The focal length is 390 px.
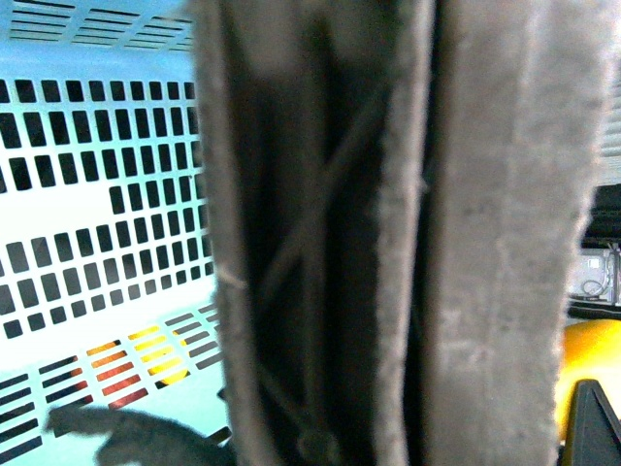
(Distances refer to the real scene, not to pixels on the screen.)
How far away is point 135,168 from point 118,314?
11.6 centimetres

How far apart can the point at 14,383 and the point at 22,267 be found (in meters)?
0.082

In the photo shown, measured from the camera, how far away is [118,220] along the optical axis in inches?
11.43

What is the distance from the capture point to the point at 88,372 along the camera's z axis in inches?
10.91

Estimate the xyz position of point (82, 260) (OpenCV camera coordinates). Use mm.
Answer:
(-165, 16, 279)

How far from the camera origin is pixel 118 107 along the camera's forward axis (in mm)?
267

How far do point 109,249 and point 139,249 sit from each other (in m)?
0.022

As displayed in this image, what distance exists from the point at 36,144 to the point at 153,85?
3.45 inches

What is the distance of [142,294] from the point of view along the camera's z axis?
31.6cm

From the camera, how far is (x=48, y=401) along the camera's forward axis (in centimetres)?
25.6

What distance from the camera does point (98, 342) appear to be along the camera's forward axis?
300mm

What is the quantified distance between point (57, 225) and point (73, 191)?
0.084 feet

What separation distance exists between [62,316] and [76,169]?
4.26 inches

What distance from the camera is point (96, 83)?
25.7cm

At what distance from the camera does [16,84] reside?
22.8cm

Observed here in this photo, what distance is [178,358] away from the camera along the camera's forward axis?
0.296 metres

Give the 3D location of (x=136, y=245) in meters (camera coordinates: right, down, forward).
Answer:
(-0.137, 0.005, 0.304)

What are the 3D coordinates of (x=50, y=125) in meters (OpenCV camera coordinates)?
(-0.165, -0.072, 0.244)
